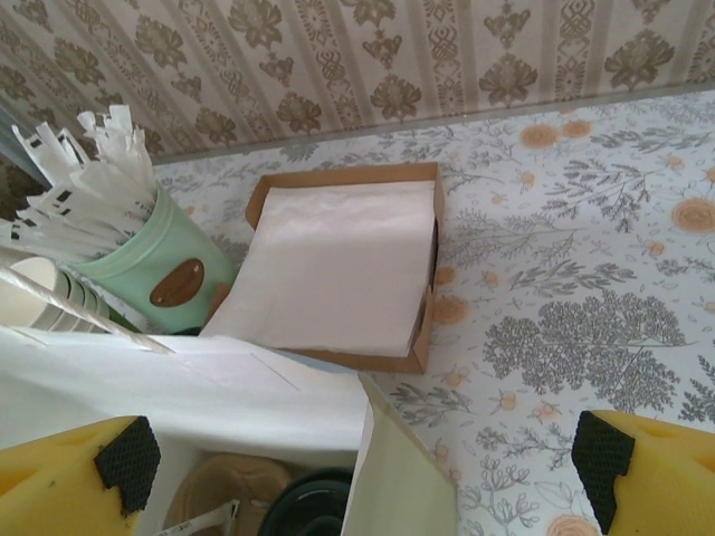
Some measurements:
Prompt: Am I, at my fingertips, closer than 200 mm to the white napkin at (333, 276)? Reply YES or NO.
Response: NO.

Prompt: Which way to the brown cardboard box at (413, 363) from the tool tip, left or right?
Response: right

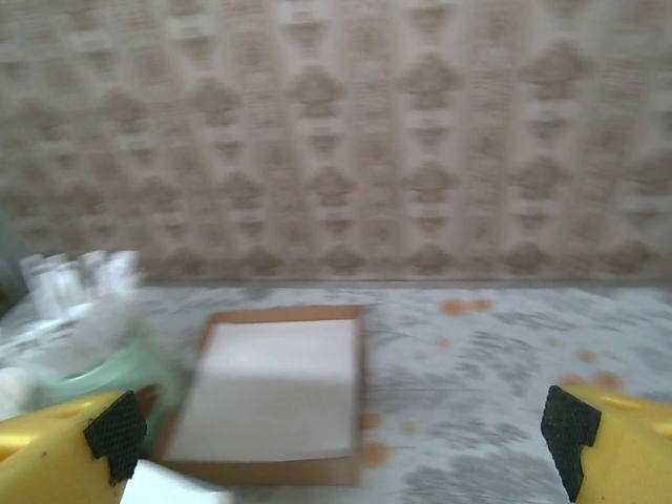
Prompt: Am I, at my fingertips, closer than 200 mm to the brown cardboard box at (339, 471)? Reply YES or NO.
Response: NO.

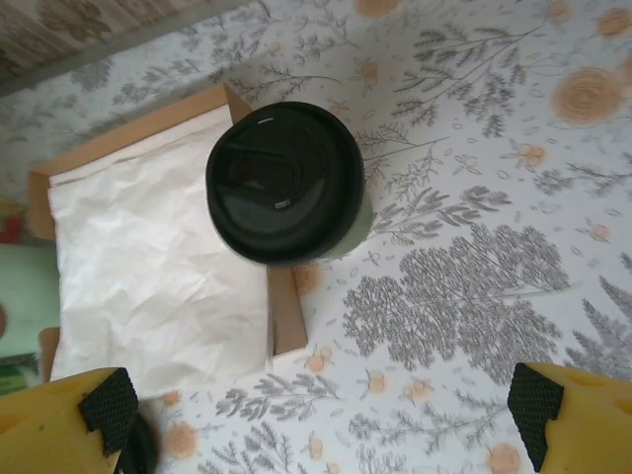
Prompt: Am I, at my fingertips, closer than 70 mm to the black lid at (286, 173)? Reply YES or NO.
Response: NO.

